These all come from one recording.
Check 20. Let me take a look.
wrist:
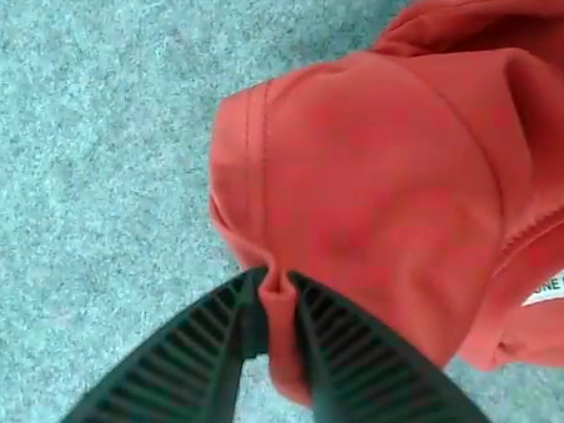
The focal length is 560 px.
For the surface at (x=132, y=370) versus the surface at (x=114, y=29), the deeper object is the surface at (x=114, y=29).
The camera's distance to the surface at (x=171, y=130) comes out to 0.23 m.
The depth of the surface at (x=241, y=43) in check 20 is 0.22 m.
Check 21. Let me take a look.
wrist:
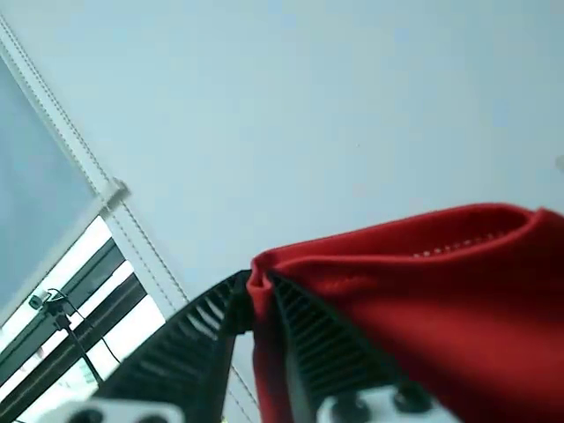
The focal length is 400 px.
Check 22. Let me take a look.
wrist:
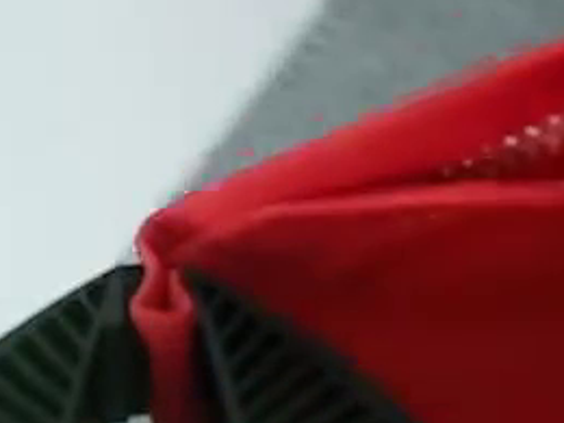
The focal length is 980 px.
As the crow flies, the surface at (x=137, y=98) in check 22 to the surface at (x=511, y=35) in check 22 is 0.14 m.
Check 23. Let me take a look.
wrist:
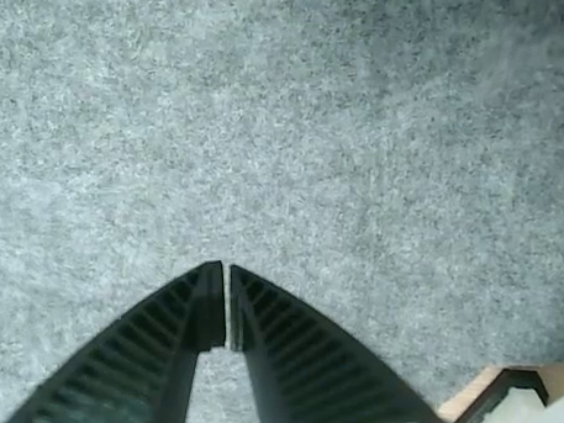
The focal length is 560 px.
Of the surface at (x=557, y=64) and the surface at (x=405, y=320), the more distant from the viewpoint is the surface at (x=405, y=320).
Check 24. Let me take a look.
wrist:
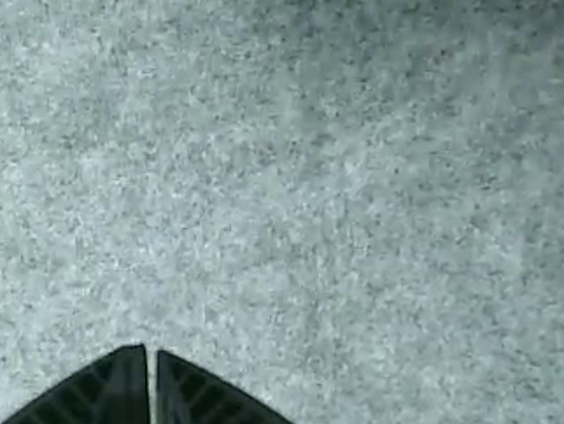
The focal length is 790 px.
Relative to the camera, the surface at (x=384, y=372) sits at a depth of 0.22 m.
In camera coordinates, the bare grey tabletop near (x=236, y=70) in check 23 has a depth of 0.21 m.
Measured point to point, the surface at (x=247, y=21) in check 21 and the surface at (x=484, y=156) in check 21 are 0.46 m apart.
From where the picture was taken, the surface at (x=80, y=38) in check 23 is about 0.21 m away.
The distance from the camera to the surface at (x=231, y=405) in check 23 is 0.26 m.
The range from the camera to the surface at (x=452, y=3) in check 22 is 0.32 m.
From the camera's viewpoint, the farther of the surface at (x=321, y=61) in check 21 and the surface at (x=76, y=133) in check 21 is the surface at (x=76, y=133) in check 21.
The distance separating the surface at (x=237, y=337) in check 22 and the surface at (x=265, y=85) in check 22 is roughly 0.26 m.
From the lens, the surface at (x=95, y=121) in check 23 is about 0.22 m away.
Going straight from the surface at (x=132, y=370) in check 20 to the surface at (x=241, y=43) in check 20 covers 0.15 m.
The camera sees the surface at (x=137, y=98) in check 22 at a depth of 0.36 m.
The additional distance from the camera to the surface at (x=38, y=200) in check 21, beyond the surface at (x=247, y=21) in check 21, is 0.38 m.
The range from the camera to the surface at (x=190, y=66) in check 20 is 0.22 m.
